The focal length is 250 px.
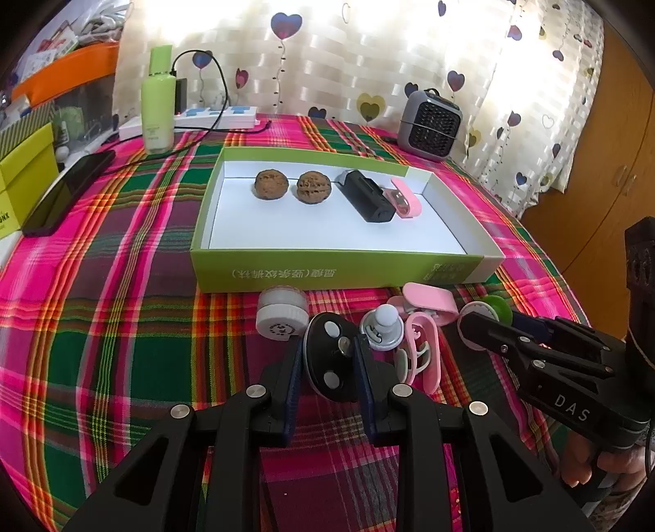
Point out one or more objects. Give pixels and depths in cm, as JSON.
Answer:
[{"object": "black disc", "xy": [331, 355], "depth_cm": 11.2}, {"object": "black block", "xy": [367, 197], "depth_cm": 21.9}, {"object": "white jar", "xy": [282, 313], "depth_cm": 11.7}, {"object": "open pink earbud case", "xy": [422, 352], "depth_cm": 13.1}, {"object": "grey knob", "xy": [383, 330], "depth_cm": 12.5}]

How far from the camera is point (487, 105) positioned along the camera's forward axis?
1.577ft

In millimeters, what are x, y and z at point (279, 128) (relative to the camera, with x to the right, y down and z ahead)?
(-81, -257, 372)

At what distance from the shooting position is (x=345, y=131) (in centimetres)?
43.2

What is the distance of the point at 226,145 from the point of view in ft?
0.930

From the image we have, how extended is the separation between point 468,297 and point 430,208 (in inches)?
5.08

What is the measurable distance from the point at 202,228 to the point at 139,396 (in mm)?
104

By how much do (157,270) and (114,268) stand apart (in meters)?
0.040

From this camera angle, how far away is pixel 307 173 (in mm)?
207

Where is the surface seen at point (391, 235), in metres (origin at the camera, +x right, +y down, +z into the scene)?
(0.058, -0.038, 0.218)

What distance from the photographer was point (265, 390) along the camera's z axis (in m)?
0.077

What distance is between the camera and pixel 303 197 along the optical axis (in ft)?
0.703

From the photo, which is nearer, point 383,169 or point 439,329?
point 439,329

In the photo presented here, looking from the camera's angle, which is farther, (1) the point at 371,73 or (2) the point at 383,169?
(1) the point at 371,73

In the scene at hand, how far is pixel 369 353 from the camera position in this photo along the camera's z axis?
0.335 feet

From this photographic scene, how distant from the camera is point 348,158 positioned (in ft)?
0.784

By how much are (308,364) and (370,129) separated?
0.543 m

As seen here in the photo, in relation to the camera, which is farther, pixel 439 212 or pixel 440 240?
pixel 439 212
